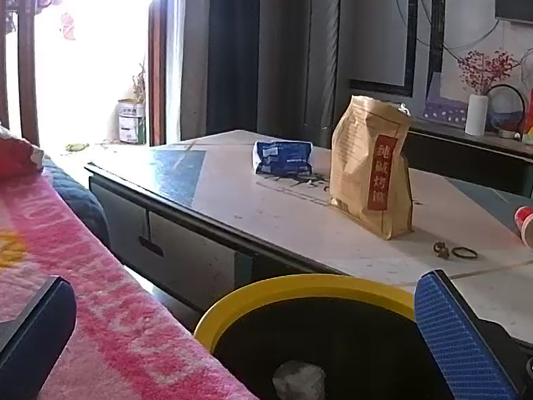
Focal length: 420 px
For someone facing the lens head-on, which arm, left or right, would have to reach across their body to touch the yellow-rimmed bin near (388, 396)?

right

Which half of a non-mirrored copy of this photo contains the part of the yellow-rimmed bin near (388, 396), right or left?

right

